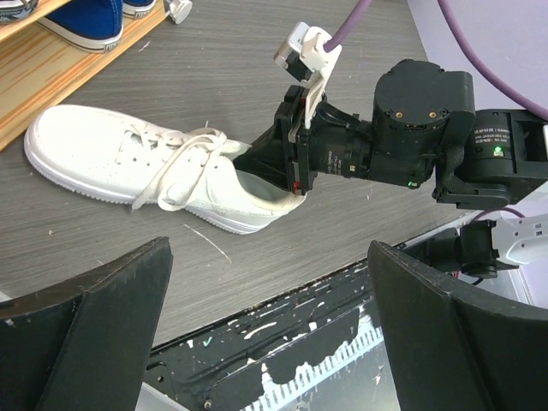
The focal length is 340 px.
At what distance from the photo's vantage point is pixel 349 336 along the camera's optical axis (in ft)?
1.661

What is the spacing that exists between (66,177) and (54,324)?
0.314 metres

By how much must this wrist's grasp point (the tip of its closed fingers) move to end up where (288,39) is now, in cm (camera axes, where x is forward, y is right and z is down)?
(10.7, 1.3, -14.6)

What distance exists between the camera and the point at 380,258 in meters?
0.133

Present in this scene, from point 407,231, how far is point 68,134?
22.07 inches

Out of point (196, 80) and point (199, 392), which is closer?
point (199, 392)

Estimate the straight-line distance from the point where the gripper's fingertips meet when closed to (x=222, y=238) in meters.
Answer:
0.301

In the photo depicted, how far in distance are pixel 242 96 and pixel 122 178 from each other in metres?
0.243

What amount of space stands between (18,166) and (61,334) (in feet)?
1.178

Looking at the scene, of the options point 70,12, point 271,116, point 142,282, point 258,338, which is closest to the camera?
point 142,282

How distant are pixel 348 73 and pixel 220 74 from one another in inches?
10.98

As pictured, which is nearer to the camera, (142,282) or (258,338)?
(142,282)

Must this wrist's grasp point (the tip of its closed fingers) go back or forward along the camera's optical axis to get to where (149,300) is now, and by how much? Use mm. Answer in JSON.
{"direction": "back", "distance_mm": 29}

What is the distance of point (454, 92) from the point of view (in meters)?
0.235

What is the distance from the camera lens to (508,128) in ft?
0.861

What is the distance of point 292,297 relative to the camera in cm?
47.4

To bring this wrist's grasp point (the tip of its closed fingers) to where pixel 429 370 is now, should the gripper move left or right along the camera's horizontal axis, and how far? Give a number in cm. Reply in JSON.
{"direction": "right", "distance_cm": 4.5}

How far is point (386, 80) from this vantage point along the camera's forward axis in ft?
0.808

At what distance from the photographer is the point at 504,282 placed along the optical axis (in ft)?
2.477

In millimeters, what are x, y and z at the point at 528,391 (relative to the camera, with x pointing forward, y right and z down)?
(62, 47, 34)

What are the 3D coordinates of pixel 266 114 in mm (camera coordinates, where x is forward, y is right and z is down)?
(524, -12, -145)

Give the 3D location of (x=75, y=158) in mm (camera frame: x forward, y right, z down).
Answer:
(324, -194, -47)

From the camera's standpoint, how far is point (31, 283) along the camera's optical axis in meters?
0.329

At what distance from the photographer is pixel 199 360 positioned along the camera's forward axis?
0.392 meters

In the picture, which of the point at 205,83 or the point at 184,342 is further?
the point at 205,83

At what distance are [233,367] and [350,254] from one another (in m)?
0.252

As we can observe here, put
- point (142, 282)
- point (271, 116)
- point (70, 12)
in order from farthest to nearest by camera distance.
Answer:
point (271, 116) > point (70, 12) > point (142, 282)
